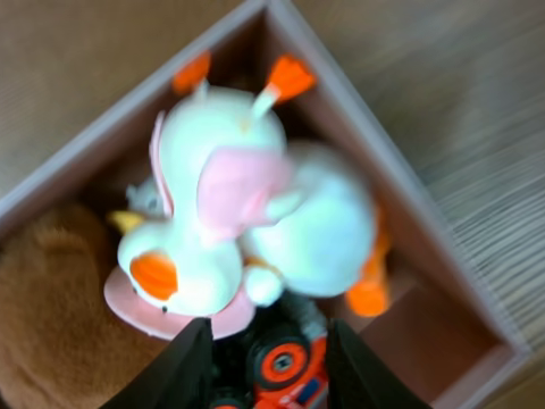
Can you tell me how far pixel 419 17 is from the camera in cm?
23.5

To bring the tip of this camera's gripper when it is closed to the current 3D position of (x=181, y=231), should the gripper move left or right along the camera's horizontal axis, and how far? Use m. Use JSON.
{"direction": "left", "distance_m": 0.036}

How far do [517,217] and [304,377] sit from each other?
0.197 m

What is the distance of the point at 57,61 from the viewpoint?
0.203 metres

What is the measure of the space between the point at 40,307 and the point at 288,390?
0.396 feet

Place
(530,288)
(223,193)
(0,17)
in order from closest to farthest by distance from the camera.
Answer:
(223,193), (0,17), (530,288)

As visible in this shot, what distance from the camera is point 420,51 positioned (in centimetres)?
23.8

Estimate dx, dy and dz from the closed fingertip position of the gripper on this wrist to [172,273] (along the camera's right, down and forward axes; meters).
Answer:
(-0.040, -0.006, 0.054)

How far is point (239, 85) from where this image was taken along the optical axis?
0.211 m

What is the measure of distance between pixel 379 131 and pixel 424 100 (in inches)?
1.45

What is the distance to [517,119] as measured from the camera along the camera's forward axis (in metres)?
0.256

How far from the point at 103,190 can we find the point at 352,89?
0.527 ft

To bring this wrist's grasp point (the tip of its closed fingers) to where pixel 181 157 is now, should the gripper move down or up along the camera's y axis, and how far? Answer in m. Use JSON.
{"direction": "up", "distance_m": 0.052}

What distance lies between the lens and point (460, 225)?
0.849 ft

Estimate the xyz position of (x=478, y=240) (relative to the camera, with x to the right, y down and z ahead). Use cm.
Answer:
(14.8, 2.6, 26.3)

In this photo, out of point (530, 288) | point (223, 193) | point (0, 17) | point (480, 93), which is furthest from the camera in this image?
point (530, 288)

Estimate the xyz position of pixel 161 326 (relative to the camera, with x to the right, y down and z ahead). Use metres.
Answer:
(-0.046, 0.051, 0.154)

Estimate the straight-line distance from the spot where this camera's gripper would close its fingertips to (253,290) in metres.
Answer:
0.070

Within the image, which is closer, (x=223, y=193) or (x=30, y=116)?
(x=223, y=193)

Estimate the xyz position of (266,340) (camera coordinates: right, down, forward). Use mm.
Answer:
(-3, 63, 170)

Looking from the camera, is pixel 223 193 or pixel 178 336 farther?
pixel 223 193

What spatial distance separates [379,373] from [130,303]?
0.122 meters

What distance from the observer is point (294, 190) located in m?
0.152

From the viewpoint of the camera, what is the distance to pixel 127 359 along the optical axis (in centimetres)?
16.0

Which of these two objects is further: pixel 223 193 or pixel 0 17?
pixel 0 17

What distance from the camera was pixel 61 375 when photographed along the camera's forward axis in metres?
0.151
